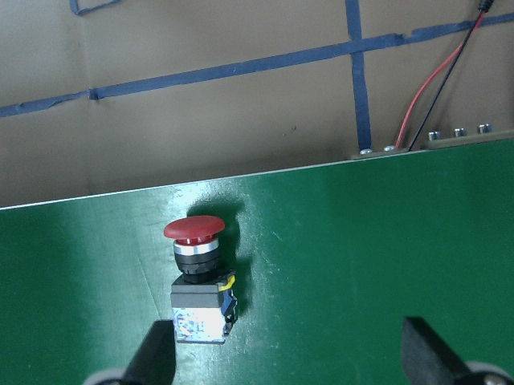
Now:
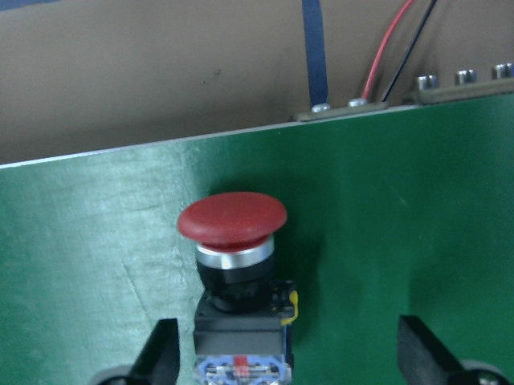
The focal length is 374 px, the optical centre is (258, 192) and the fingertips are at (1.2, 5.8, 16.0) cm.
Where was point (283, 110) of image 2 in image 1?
[339, 153]
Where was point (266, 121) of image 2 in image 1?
[326, 160]
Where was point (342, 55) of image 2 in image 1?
[381, 117]
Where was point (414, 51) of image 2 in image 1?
[432, 113]
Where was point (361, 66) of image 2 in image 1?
[395, 124]
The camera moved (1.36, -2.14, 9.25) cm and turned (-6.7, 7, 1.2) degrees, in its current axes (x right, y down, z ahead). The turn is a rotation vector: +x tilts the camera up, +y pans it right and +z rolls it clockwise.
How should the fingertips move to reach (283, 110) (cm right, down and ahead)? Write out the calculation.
In image 1: (339, 153)
Lens distortion: small
Corrected for the turn = (339, 153) rotated by (6.7, -7, -1.2) degrees = (292, 108)
Shift in x = 292 − 283 = 9 px, too small to triangulate
Depth ≈ 21.4 cm
Right of the camera = (x − centre x) × depth ÷ focal length = (283 − 258) × 21.4 ÷ 374 = 1.4 cm
Down from the camera = (y − centre y) × depth ÷ focal length = (110 − 192) × 21.4 ÷ 374 = -4.7 cm
Offset = (right, down, depth) − fingertips = (1.4, -4.7, 21.4) − (1.2, 5.8, 16.0) = (0.2, -10.5, 5.4) cm
Would the fingertips close on that exact spot? no
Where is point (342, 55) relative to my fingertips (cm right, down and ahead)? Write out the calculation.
In image 1: (381, 117)
Lens distortion: small
Corrected for the turn = (381, 117) rotated by (6.7, -7, -1.2) degrees = (333, 71)
Shift in y = 71 − 55 = 16 px
Pixels from centre = 71 − 192 = -121 px
Depth = (focal length × move down − pixels from centre × move ahead) ÷ shift = (374 × (-2.14) − (-121) × 9.25) ÷ 16 = (-800.36 − (-1119.25)) ÷ 16 = 318.89 ÷ 16 = 19.9 cm
Right of the camera = (x − centre x) × depth ÷ focal length = (342 − 258) × 19.9 ÷ 374 = 4.5 cm
Down from the camera = (y − centre y) × depth ÷ focal length = (55 − 192) × 19.9 ÷ 374 = -7.3 cm
Offset = (right, down, depth) − fingertips = (4.5, -7.3, 19.9) − (1.2, 5.8, 16.0) = (3.3, -13.1, 3.9) cm
Would the fingertips close on that exact spot? no
